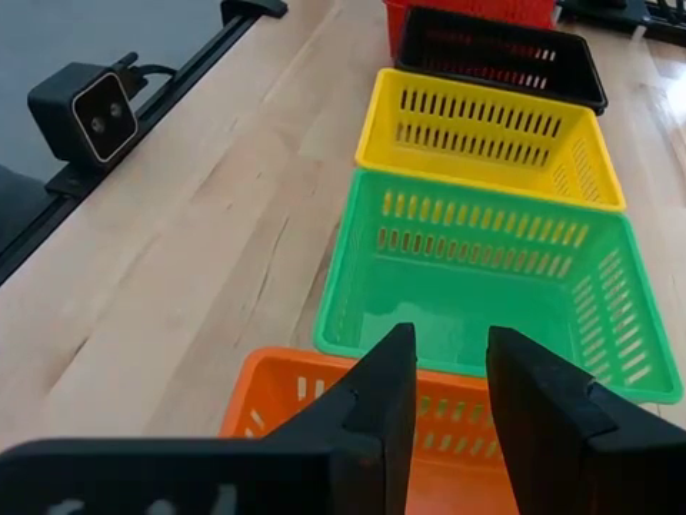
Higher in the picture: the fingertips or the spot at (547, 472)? the fingertips
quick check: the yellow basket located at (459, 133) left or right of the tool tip right
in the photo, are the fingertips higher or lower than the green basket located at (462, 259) lower
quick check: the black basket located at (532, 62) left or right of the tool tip right
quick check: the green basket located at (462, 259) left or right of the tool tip right
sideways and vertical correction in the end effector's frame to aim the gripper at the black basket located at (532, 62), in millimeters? right 94 mm, up 78 mm
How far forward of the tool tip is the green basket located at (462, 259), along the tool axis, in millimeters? 168 mm
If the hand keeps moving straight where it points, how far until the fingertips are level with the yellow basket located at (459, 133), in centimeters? 25.4 cm
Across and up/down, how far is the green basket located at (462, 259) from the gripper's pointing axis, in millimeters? right 19 mm, down 42 mm
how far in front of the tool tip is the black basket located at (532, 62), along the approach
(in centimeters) 34.6 cm
